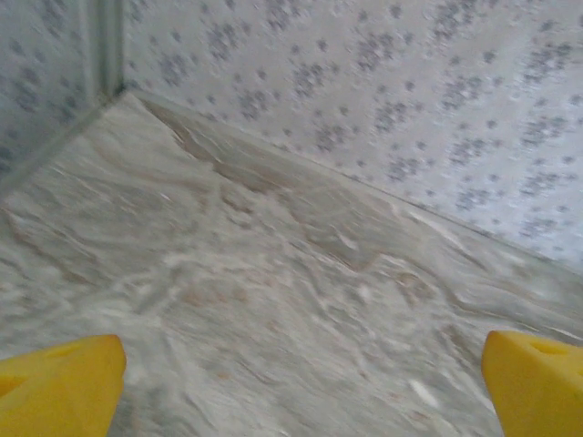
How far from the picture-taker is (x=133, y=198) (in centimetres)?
37.3

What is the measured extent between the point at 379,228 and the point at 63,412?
0.431m

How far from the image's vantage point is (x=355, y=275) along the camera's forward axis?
409 millimetres

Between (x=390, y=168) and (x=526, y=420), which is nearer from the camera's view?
(x=526, y=420)

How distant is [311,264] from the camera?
0.397 metres

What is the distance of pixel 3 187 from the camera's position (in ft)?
1.109

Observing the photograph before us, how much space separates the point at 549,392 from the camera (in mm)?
69

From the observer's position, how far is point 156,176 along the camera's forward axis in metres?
0.401

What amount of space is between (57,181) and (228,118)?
0.234 meters

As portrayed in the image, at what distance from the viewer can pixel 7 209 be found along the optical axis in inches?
12.57

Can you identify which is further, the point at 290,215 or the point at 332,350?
the point at 290,215

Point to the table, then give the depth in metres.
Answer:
(273, 300), 0.353 metres

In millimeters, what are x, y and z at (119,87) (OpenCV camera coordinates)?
(-242, -180, 487)

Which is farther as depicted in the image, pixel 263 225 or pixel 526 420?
pixel 263 225

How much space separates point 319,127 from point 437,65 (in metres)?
0.163

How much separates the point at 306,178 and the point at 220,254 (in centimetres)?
17.5

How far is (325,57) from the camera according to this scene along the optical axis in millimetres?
425

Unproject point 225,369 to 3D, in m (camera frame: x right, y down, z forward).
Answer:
(-0.059, 0.126, 0.298)
